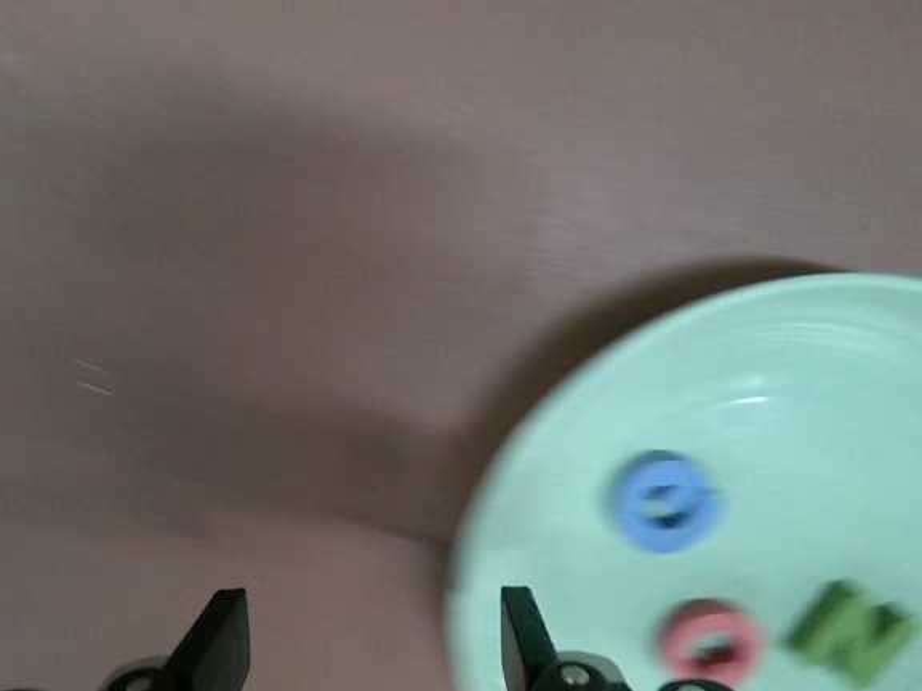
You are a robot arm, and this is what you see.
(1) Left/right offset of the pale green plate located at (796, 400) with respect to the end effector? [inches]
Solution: I'd say 5.0 inches to the right.
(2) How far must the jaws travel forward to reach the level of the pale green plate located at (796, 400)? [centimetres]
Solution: 2.6 centimetres forward.
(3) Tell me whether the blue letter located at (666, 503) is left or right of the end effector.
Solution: Right, I think.
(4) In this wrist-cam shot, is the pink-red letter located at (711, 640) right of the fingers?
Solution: yes
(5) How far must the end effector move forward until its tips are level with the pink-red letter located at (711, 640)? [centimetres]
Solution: Something like 4.0 centimetres.
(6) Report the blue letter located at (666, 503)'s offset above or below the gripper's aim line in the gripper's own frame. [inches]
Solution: It's 0.8 inches up in the gripper's frame.
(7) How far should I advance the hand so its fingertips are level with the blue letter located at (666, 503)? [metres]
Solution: 0.029 metres forward.
